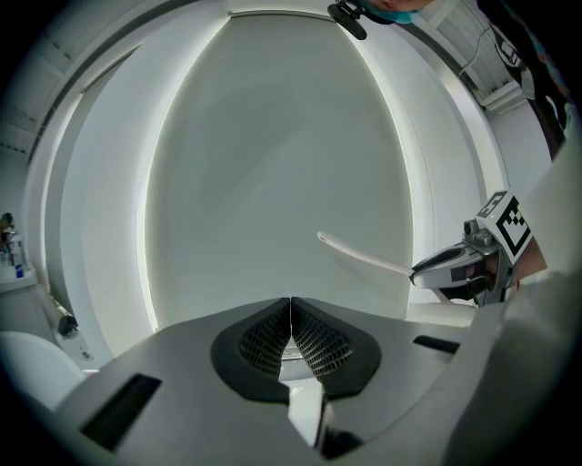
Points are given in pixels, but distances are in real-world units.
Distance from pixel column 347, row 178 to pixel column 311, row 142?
12.9 cm.
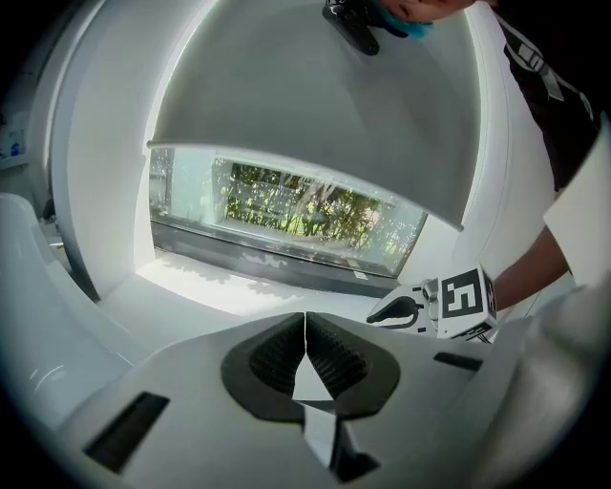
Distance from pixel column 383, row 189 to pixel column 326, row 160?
11.1 cm.
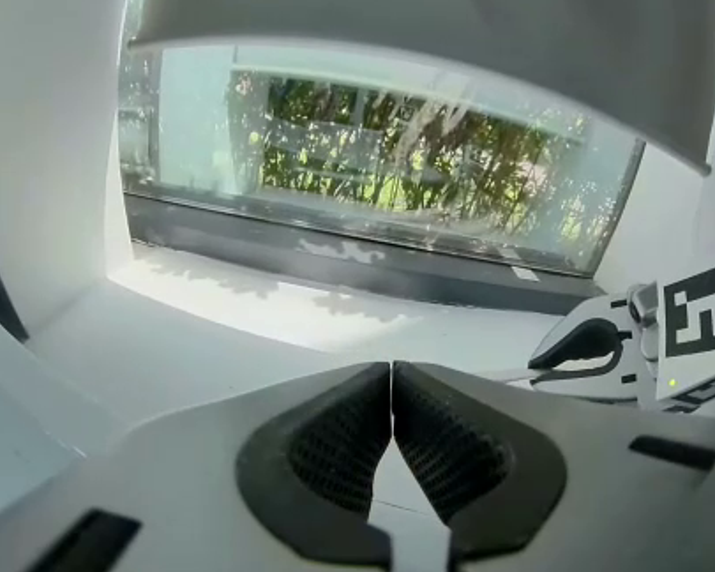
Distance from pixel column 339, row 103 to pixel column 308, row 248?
25.3 cm.
